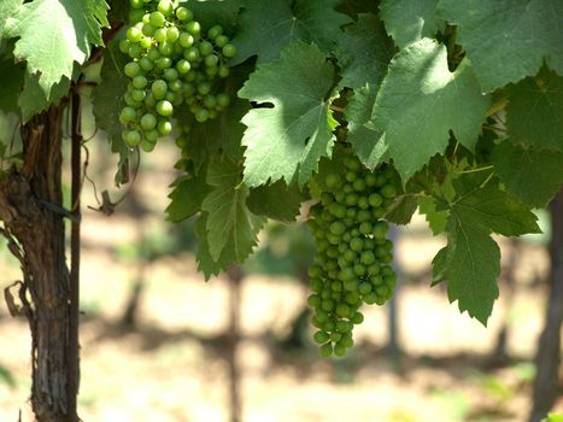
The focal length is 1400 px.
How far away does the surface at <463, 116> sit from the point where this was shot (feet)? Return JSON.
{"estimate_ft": 3.9}
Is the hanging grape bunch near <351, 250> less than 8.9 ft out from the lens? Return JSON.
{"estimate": true}
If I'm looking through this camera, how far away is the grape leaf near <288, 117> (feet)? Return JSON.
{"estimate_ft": 4.1}
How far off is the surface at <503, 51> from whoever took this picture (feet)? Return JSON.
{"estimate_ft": 3.8}
